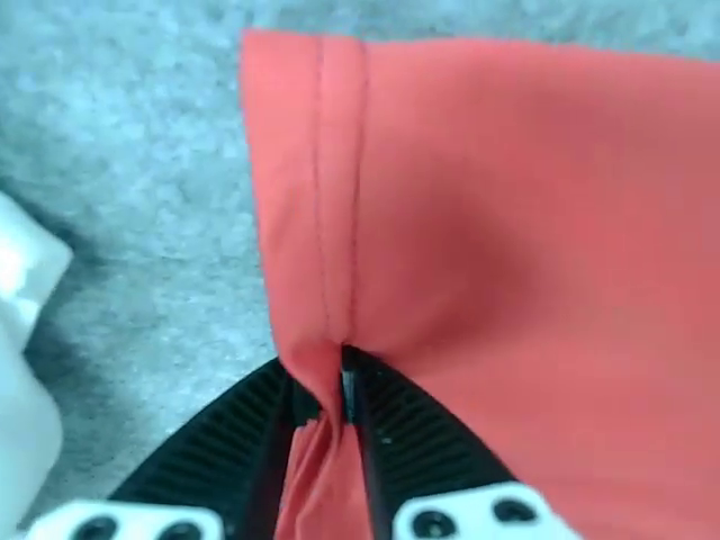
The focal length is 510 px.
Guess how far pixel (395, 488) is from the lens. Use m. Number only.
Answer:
0.081
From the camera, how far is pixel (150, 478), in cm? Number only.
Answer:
8.4
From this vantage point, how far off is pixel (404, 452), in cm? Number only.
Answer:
8.9
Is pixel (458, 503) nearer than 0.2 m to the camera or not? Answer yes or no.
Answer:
yes
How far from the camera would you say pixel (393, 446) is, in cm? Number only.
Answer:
9.0
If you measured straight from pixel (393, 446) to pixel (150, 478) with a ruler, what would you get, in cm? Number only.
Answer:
4.1
